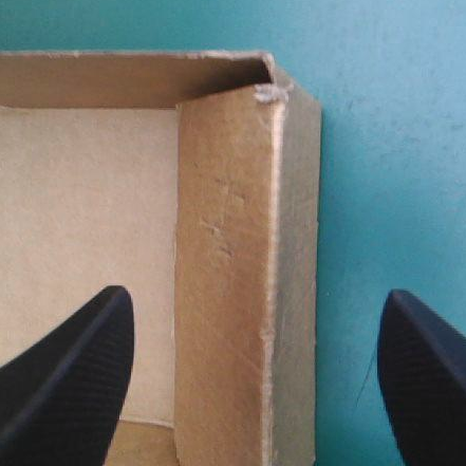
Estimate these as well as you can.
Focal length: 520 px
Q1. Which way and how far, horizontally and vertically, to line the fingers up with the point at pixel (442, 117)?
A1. Move 9.0 cm to the right and 1.6 cm up to align with the point at pixel (442, 117).

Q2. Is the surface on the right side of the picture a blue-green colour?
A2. Yes, it is blue-green

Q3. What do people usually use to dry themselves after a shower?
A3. A towel

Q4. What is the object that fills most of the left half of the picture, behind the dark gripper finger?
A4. It is an open cardboard box or tray.

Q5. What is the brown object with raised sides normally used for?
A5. Holding or storing things

